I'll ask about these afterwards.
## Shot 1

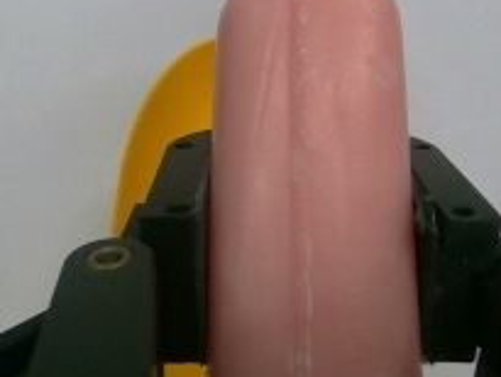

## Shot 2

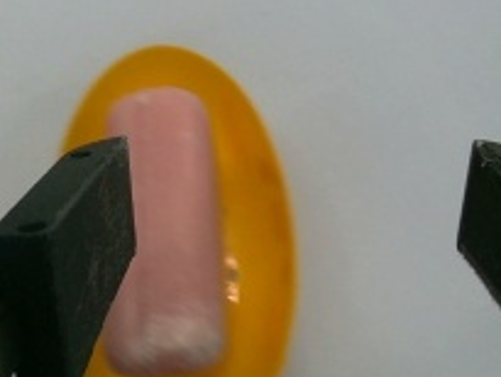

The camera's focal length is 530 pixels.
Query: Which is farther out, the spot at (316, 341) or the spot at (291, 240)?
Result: The spot at (316, 341)
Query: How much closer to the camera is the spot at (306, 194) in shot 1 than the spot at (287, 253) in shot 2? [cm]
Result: 9.6 cm
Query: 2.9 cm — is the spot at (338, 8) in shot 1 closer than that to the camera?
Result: No
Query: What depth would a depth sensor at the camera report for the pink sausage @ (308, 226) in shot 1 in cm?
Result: 6.6 cm
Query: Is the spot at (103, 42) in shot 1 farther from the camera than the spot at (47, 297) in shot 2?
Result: Yes
